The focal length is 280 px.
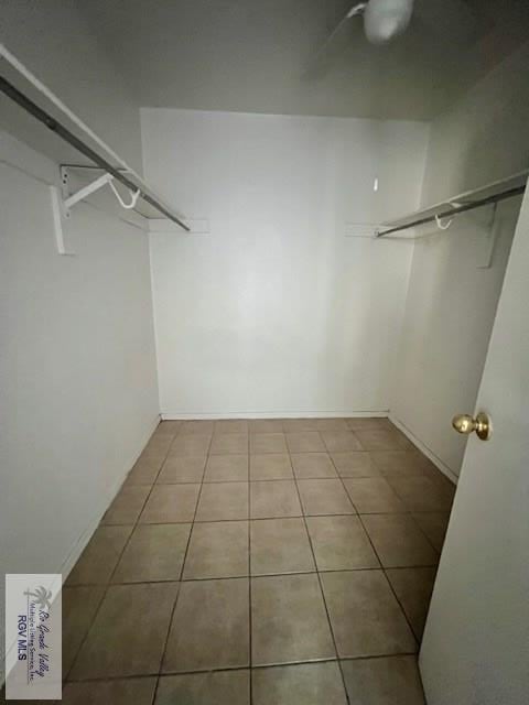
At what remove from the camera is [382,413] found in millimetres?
2699

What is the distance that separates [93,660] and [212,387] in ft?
5.71

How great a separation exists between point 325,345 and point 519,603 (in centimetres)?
202

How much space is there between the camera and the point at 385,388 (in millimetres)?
2621

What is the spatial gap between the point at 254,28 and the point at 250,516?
2430mm

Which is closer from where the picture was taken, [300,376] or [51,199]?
[51,199]

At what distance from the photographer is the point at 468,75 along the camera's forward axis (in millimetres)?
1613

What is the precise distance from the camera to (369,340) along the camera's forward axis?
2.49 metres

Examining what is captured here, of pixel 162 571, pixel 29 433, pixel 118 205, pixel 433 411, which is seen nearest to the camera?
pixel 29 433

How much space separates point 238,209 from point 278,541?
220 centimetres

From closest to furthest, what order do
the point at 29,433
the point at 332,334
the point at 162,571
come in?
the point at 29,433 → the point at 162,571 → the point at 332,334

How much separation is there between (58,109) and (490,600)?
5.37ft

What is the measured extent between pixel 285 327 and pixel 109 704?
7.00 ft

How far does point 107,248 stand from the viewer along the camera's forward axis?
62.6 inches

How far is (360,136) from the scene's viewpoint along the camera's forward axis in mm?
2117

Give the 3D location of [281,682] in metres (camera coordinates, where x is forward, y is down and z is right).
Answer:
(0.94, 1.08, 0.06)

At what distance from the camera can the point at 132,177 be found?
4.14 ft

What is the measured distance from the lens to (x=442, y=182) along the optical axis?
6.55ft

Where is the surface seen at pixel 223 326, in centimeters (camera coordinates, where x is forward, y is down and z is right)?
(240, -22, -35)

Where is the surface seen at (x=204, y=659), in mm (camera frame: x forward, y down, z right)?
(984, 1060, -207)

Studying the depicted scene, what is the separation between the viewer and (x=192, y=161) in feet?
6.87

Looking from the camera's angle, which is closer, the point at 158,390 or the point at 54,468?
the point at 54,468

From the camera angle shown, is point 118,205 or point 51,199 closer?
point 51,199
